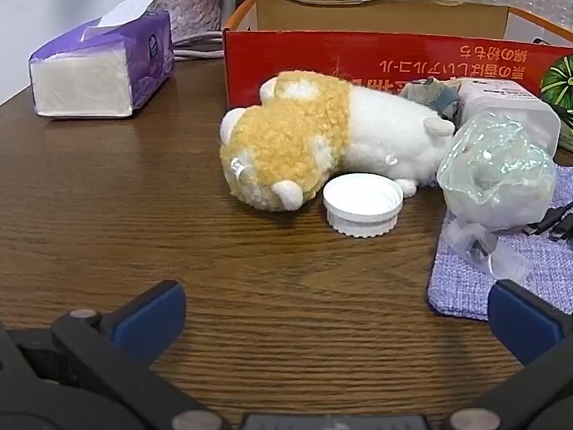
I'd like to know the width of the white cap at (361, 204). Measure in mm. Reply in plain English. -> Measured across, the white cap at (361, 204) comes to 40 millimetres.
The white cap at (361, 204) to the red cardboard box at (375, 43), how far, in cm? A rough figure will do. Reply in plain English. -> The real-world distance between the white cap at (361, 204) and the red cardboard box at (375, 43) is approximately 16 centimetres.
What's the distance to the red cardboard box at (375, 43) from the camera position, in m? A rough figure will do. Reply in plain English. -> Looking through the camera, the red cardboard box at (375, 43) is about 0.36 metres away.
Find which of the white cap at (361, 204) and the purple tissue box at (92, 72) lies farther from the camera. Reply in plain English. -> In terms of distance to the camera, between the white cap at (361, 204) and the purple tissue box at (92, 72) the larger belongs to the purple tissue box.
